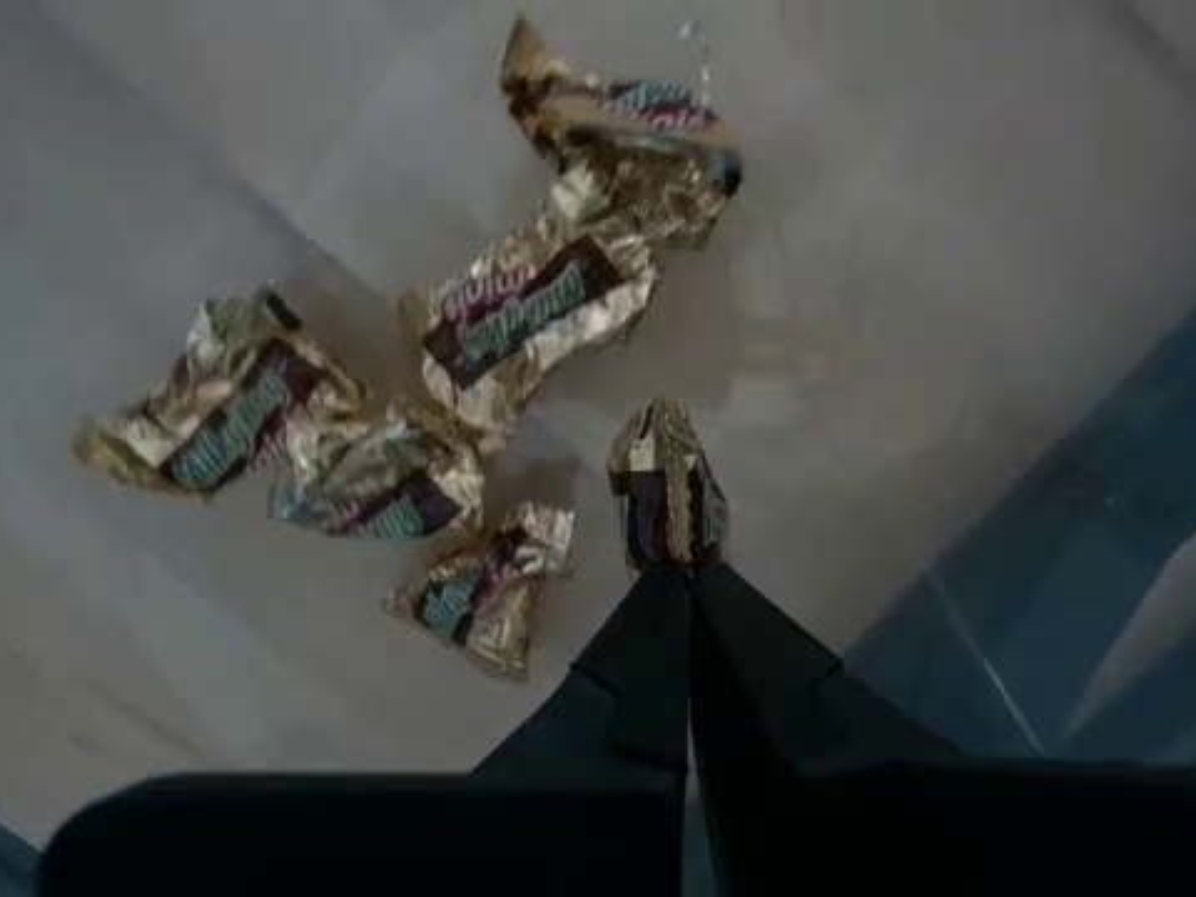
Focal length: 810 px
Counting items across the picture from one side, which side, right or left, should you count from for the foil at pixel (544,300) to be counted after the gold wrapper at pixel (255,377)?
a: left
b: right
a
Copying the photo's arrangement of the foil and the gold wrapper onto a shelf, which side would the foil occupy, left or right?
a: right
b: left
a
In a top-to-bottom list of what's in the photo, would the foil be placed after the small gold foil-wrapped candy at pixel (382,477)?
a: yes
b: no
b
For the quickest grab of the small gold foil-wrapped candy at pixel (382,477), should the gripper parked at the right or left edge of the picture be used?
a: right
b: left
b
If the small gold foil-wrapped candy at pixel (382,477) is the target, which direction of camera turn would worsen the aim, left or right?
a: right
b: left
a
